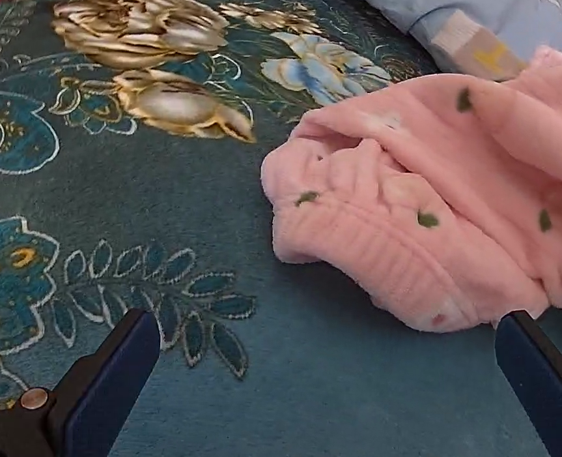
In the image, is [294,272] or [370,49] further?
[370,49]

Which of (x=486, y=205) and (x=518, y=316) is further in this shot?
(x=486, y=205)

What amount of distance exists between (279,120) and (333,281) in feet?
0.553

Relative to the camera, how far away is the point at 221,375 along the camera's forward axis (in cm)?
16.7

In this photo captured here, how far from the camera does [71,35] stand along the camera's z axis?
1.062 ft

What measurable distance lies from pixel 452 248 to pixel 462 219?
2.2cm

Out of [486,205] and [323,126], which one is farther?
[323,126]

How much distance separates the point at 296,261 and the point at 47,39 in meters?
0.318

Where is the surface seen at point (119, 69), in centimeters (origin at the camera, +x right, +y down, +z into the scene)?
(-14.6, -13.6, 31.4)

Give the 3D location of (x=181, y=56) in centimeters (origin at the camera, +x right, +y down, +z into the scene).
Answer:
(-10.2, -16.8, 36.3)

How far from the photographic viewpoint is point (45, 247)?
0.582ft

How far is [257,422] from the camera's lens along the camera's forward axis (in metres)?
0.157

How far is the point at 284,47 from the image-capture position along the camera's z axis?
1.487 ft

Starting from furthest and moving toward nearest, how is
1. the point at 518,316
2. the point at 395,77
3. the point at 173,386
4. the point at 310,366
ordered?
the point at 395,77
the point at 310,366
the point at 173,386
the point at 518,316

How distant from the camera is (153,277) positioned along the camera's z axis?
7.55 inches

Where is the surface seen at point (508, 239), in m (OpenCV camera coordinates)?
(0.120, 0.008, 0.188)

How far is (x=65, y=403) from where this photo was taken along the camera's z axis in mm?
69

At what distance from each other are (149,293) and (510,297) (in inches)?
7.15

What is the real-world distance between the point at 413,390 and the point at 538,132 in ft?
0.487

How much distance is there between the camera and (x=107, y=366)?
0.084m

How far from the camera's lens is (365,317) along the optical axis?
0.214 m

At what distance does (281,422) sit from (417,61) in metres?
0.613

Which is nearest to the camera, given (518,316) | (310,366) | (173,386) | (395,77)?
(518,316)
